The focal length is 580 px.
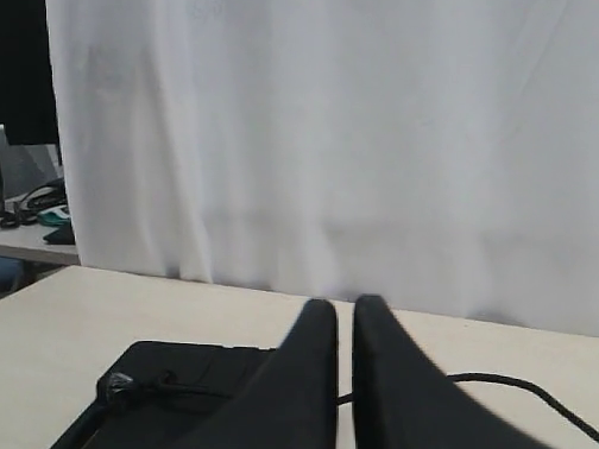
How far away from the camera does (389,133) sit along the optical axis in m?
0.723

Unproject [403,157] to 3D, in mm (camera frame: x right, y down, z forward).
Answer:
(130, -84, 726)

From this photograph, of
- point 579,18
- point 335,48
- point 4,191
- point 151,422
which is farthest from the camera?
point 4,191

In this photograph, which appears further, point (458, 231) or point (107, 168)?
point (107, 168)

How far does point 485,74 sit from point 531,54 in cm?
5.2

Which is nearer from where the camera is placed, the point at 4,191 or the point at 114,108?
the point at 114,108

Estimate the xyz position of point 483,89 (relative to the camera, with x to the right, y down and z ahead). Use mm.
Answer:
(211, -155, 663)

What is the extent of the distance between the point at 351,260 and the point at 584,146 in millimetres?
326

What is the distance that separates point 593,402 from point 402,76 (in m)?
0.408

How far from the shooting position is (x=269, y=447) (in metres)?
0.068

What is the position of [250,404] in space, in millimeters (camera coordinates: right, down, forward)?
(-7, 24, 80)

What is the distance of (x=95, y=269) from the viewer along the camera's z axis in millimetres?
1003

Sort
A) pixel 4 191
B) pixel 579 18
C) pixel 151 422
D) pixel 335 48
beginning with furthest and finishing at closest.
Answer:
pixel 4 191
pixel 335 48
pixel 579 18
pixel 151 422

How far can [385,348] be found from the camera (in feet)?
0.318

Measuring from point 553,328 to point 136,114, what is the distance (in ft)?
2.107

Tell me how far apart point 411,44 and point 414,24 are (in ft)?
0.074

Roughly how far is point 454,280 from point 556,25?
326mm

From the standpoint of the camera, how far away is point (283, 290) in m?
0.869

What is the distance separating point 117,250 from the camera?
3.202 feet

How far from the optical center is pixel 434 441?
0.068 meters

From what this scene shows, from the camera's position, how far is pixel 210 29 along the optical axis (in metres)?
0.778

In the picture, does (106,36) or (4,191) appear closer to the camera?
(106,36)

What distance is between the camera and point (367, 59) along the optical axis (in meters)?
0.705
